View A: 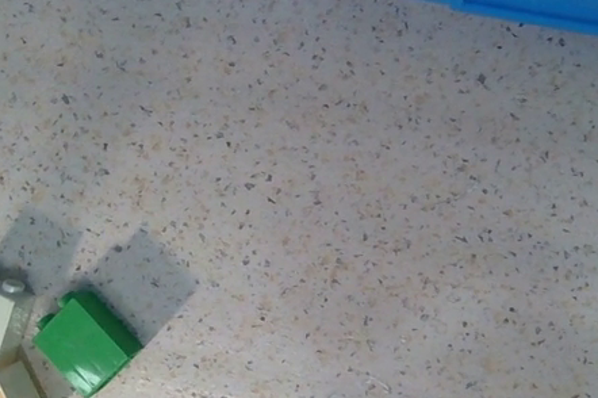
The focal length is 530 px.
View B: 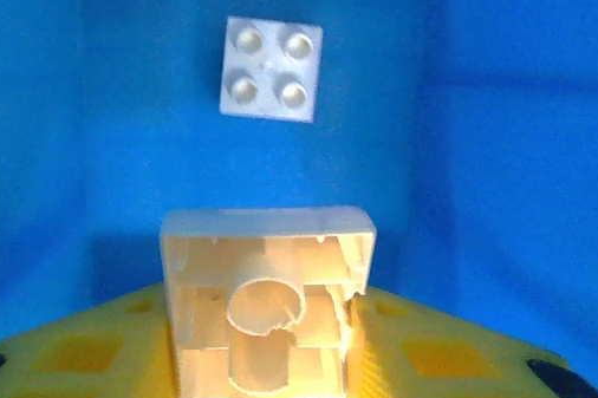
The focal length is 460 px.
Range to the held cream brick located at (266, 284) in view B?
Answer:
0.079 metres
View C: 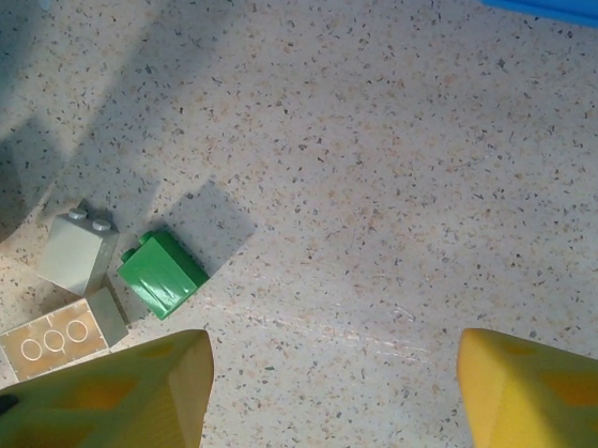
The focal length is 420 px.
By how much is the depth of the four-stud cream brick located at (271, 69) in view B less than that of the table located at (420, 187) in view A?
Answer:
0.078 metres
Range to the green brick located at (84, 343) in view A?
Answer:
0.242 metres
